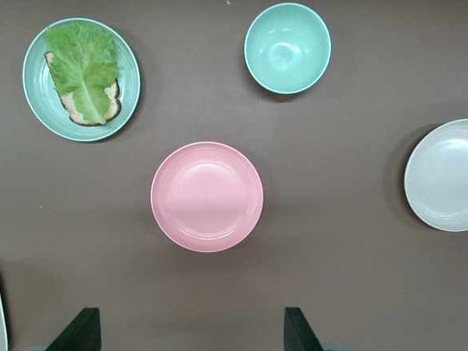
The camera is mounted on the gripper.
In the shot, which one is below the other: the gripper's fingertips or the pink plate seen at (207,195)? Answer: the gripper's fingertips
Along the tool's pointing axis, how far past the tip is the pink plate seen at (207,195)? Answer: 412 mm
